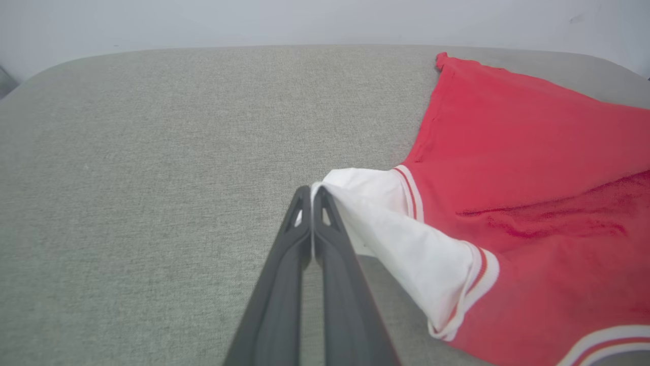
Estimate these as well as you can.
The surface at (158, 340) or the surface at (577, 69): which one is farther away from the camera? the surface at (577, 69)
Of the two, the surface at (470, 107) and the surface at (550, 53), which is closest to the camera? the surface at (470, 107)
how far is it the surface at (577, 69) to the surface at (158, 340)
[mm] 658 millimetres
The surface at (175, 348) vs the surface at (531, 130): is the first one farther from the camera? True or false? false
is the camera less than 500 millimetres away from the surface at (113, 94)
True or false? true
